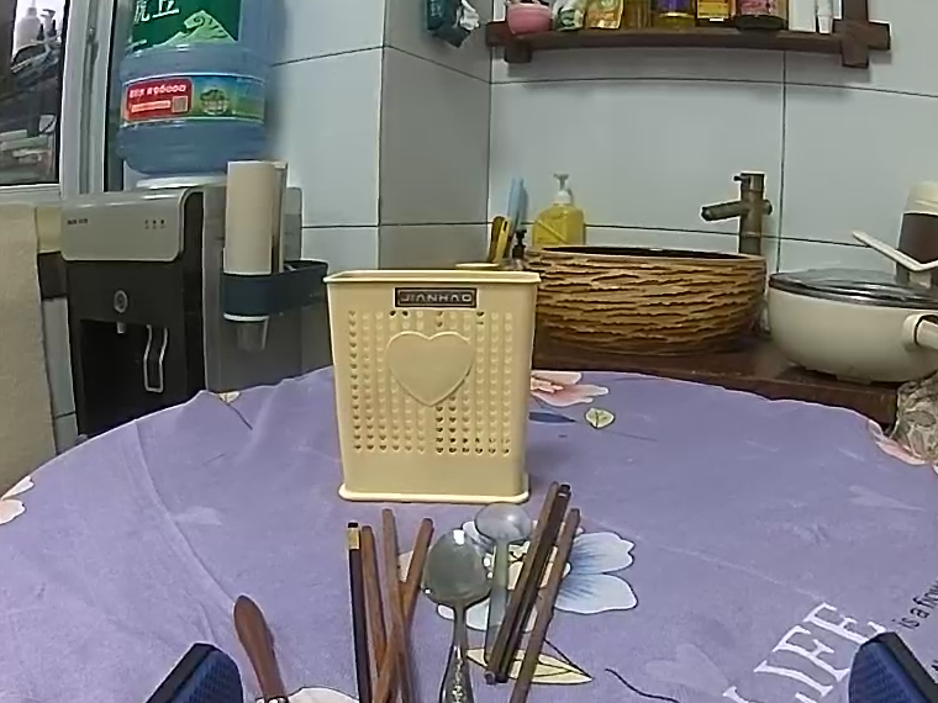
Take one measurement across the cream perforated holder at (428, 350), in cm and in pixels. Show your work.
Real size: about 13.1 cm
Opposite edges: (336, 385), (528, 385)
Apparent size = 528 - 336 = 192 px
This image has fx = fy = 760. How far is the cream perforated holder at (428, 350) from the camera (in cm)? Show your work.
Distance from the camera = focal length * real size / apparent size = 760 * 13.1 / 192 = 51.9 cm
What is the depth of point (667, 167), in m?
1.387
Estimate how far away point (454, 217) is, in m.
1.409
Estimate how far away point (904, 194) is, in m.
1.245
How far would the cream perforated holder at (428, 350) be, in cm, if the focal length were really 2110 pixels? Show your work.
Distance from the camera = focal length * real size / apparent size = 2110 * 13.1 / 192 = 144.0 cm
